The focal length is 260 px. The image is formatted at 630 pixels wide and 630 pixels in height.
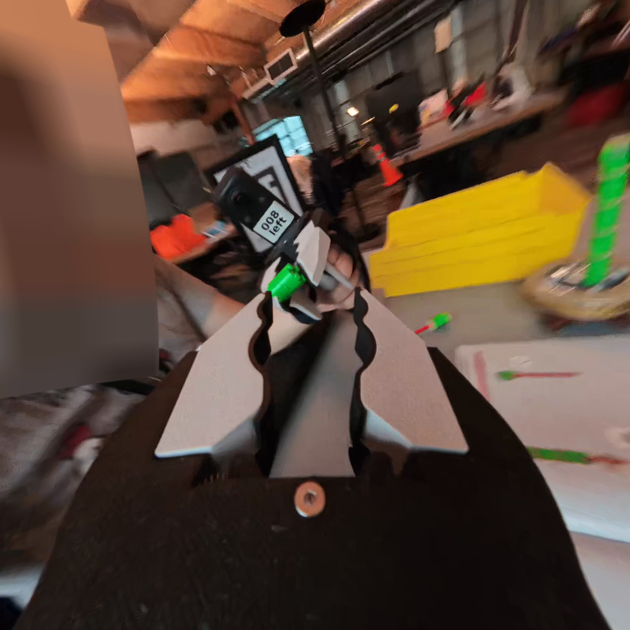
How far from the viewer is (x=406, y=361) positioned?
8.7 centimetres

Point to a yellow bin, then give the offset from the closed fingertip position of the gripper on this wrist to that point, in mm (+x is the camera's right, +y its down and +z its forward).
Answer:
[477,238], offset (241, -99, 236)

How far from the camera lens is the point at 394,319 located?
0.11 m

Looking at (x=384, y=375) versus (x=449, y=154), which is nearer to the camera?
(x=384, y=375)

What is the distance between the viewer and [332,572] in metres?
0.04

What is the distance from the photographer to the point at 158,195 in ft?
15.46

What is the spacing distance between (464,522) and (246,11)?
690.6 cm

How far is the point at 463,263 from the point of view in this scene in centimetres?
42.3

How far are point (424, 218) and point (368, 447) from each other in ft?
2.01

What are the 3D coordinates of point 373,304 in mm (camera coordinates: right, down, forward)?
(26, -4, 118)

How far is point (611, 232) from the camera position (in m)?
0.25

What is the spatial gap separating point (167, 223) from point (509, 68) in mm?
3871

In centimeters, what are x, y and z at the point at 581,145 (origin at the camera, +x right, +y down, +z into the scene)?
(270.9, -172.2, 268.5)

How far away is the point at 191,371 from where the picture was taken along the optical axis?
84 mm

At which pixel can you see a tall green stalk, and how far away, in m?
(606,218), 0.246 m

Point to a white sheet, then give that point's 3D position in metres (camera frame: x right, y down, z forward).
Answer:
[562,426], at (0.217, 0.098, 0.231)

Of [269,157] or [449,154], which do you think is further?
[449,154]

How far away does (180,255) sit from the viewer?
2.63 m

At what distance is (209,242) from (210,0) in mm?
4084

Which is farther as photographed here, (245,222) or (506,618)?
(245,222)
